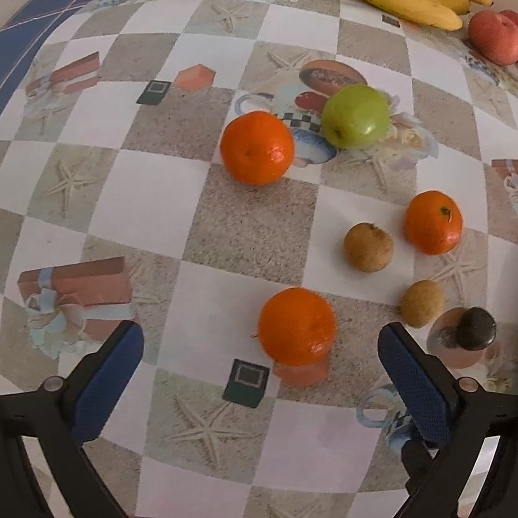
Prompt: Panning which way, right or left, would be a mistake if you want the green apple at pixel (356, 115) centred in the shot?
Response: left

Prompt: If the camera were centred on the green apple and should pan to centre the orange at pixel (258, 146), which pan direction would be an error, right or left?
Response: right

